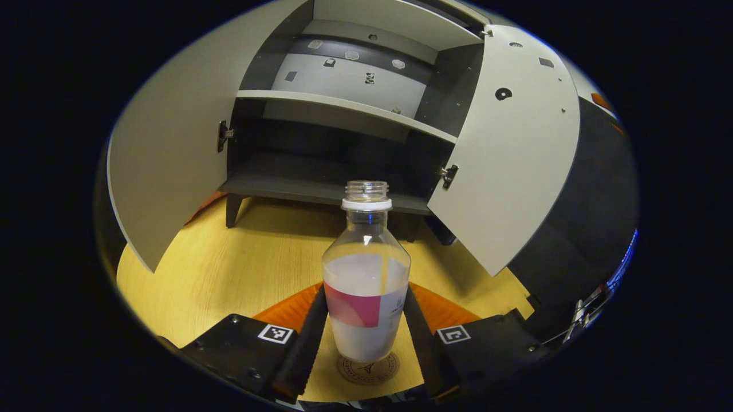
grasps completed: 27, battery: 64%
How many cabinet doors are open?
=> Two cabinet doors are open.
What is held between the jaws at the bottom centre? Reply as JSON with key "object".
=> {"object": "bottle"}
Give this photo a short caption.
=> Gripper holding a bottle before an open cabinet
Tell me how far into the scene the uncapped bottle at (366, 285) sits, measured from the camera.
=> 0.093 m from the camera.
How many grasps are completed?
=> 27 grasps
